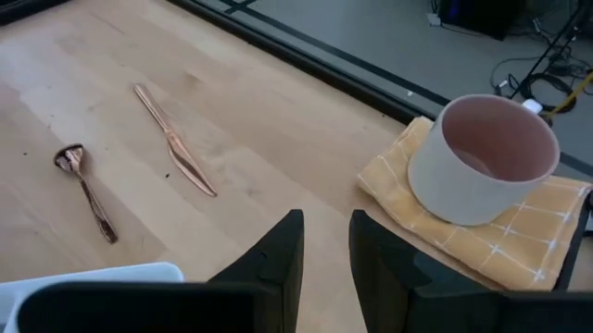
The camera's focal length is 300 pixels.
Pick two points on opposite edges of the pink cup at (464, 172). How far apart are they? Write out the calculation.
Real span ≈ 12.3 cm
Opposite edges: (427, 210), (528, 110)
Span in the image = sqrt((528 - 427)^2 + (210 - 110)^2) = 142 px
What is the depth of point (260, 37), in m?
0.484
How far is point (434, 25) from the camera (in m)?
2.099
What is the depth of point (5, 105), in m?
0.408
